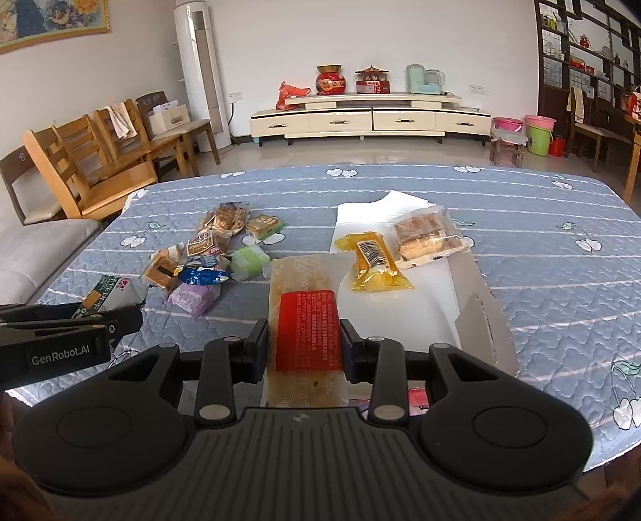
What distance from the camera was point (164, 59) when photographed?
2.24 m

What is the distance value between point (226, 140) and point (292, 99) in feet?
2.83

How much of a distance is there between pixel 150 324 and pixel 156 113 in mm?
2390

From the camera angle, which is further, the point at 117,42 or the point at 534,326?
the point at 117,42

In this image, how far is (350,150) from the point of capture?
7.884ft

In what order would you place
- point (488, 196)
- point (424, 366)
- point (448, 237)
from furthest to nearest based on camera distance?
point (488, 196)
point (448, 237)
point (424, 366)

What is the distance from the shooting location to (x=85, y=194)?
1296 millimetres

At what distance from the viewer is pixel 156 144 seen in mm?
1884

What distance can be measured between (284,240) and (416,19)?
2801 mm

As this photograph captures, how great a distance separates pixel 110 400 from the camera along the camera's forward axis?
2.01 inches

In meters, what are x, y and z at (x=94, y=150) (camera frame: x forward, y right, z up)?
(1.651, -1.504, 0.735)

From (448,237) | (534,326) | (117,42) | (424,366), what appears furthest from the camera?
(117,42)

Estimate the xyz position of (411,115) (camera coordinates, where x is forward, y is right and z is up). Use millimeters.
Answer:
(2296, 939, 1208)

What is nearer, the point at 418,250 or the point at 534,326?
the point at 534,326

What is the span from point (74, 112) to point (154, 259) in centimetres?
209.4

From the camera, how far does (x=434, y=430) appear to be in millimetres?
47

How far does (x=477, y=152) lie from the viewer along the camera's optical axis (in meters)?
2.17

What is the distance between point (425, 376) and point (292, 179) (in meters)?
0.59

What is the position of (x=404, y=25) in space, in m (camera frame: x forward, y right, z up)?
(2.012, 0.911, 2.075)

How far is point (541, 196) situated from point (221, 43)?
3135mm

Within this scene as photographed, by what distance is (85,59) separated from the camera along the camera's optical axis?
4.690ft

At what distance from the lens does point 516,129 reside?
1.97 metres

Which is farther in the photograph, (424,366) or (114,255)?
(114,255)
